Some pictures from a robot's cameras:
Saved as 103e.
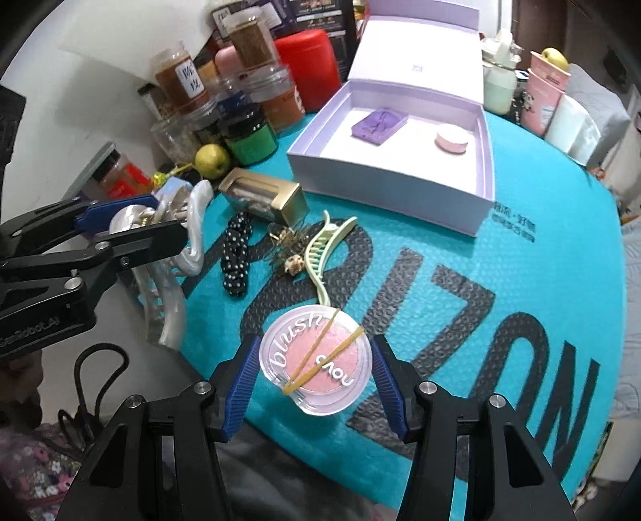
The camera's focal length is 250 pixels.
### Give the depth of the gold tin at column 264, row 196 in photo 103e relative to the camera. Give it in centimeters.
25.0 cm.

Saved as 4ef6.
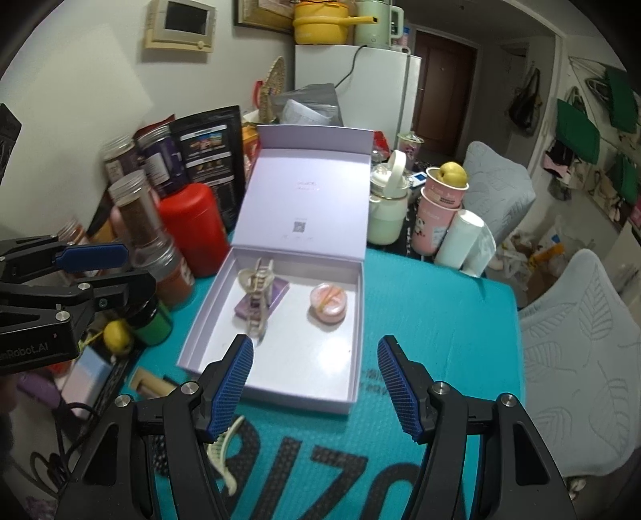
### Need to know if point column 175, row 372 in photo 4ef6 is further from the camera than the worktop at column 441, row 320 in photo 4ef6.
No.

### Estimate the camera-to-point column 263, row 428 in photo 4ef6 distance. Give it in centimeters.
26.4 cm.

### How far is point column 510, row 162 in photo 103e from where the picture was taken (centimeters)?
25.7 cm.

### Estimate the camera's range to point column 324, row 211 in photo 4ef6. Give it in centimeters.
40.9 cm.

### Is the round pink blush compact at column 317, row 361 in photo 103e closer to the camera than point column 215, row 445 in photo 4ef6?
Yes.

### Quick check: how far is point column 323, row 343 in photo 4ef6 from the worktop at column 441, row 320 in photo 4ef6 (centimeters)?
20.4 cm.

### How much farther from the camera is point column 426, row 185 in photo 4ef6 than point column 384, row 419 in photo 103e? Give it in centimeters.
23.4 cm.

